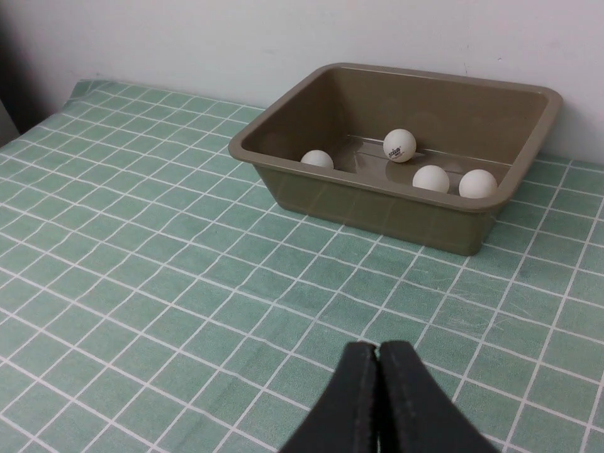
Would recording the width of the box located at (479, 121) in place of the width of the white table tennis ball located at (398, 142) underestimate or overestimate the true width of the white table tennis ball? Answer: overestimate
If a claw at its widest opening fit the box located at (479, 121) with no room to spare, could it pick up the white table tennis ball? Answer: yes
